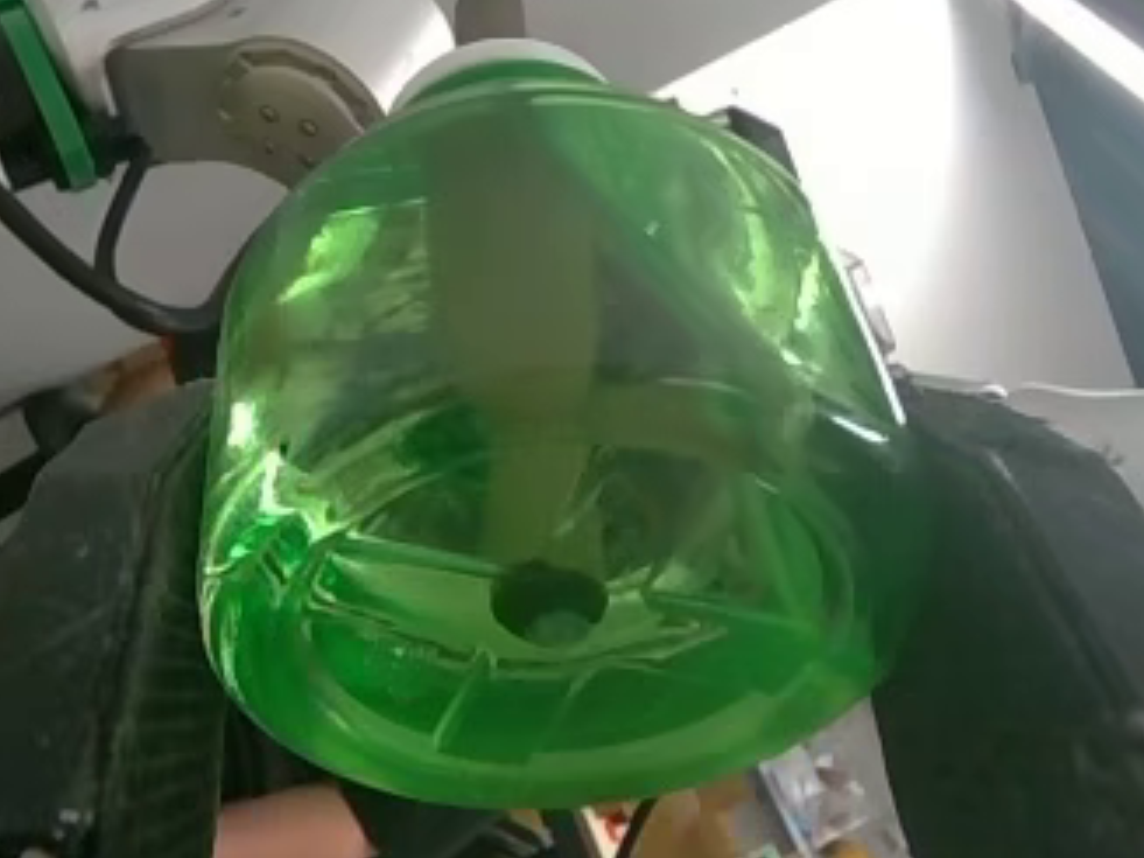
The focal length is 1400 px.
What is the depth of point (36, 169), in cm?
40.1
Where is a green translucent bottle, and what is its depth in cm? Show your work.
Position in the image: (565, 530)
Edges: (215, 432), (904, 432)
Span in the image = 904 - 215 = 689 px
True span: about 3.9 cm
Distance from the camera = focal length * true span / span in the image = 1400 * 3.9 / 689 = 7.9 cm
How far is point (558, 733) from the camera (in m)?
0.09
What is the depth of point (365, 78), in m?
0.36
